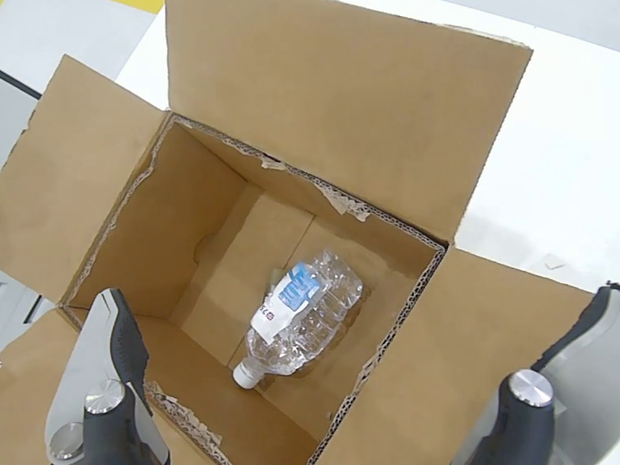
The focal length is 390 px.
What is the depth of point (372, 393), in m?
0.261
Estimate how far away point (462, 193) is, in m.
0.248
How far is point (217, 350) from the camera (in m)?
0.497
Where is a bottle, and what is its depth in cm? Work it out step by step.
Location: (303, 314)
Edges: (246, 388), (342, 260)
Span in pixels = √((342 − 246)² + (388 − 260)²) = 160 px
Actual span ≈ 17.8 cm
Distance from the camera = focal length × actual span ÷ span in pixels = 390 × 17.8 ÷ 160 = 43.4 cm
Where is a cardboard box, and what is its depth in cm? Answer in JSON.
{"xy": [316, 123], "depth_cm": 29.4}
